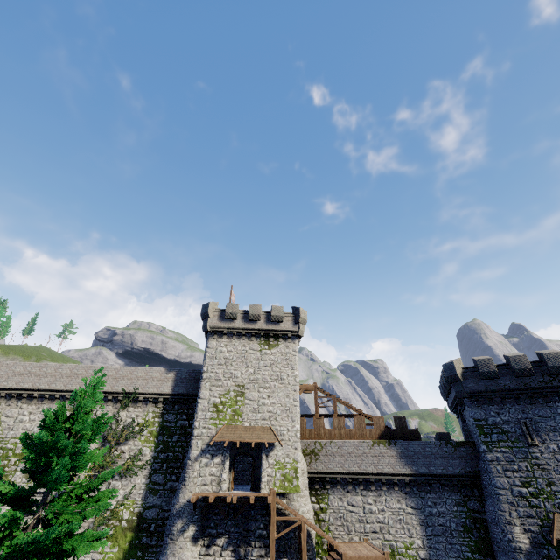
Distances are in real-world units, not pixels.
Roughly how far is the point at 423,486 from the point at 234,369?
20.0 meters

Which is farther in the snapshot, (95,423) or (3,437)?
(3,437)

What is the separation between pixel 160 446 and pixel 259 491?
10.3 metres

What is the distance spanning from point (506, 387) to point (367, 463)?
555 inches

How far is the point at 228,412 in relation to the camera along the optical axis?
26.3 metres

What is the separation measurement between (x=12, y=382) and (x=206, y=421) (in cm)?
2012

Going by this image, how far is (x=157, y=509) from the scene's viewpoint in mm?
24359

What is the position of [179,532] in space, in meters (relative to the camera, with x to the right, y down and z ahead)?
(-7.56, 19.06, 21.14)

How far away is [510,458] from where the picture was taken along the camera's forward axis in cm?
2283

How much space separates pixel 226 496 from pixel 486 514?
21.1 meters

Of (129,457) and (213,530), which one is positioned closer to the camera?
(213,530)

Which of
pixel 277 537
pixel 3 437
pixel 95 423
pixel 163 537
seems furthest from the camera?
pixel 3 437

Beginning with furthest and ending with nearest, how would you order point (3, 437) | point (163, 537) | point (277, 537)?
point (3, 437), point (163, 537), point (277, 537)

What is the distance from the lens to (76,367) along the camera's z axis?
29.2 metres

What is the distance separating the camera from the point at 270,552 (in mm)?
20062

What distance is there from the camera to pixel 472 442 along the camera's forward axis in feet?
84.0

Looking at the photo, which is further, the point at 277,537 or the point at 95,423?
the point at 277,537

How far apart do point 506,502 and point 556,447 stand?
588 cm

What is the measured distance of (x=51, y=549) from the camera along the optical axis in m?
8.33

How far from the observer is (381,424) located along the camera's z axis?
28.0 m

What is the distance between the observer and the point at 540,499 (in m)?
21.1

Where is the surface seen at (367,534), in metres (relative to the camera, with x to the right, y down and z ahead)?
(7.38, 21.56, 23.75)

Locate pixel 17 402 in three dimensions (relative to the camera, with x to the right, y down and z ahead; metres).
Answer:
(-25.79, 11.97, 27.47)
